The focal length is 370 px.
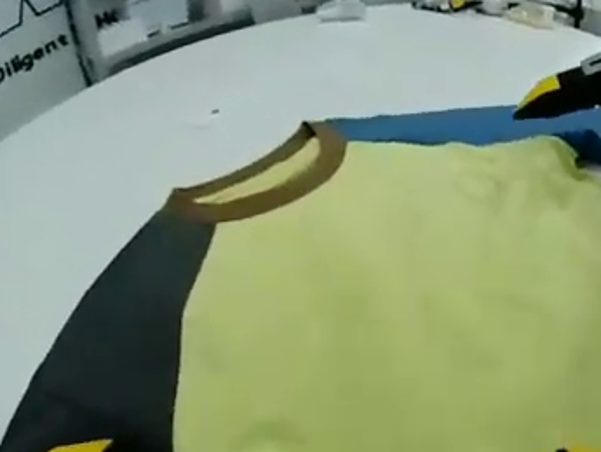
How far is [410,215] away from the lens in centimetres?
20.1

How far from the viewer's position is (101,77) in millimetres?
1597

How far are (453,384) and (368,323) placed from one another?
44mm

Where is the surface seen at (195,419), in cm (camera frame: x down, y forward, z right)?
(7.3, 12.6, -4.3)

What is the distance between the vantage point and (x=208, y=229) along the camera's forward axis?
0.697 feet

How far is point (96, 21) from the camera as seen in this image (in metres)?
1.859

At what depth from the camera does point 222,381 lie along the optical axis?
0.453ft

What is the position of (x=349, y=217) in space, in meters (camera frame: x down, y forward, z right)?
(-0.005, 0.205, 0.027)

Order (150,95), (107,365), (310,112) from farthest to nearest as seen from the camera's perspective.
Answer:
1. (150,95)
2. (310,112)
3. (107,365)

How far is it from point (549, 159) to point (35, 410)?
37.4 centimetres

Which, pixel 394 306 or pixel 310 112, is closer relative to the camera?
pixel 394 306

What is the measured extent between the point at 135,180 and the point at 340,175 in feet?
0.562

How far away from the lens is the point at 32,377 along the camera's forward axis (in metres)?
0.149

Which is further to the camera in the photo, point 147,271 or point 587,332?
point 147,271

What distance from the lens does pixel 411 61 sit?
47.5 centimetres

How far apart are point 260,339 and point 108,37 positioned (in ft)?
6.501

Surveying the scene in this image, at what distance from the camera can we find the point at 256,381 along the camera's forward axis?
136 millimetres

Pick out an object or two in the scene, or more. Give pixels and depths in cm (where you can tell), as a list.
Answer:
- round white tabletop (23, 255)
- brown ribbed collar (263, 180): 24.7 cm
- pale yellow fabric garment (476, 377): 12.2 cm
- dark template (119, 397): 13.5 cm
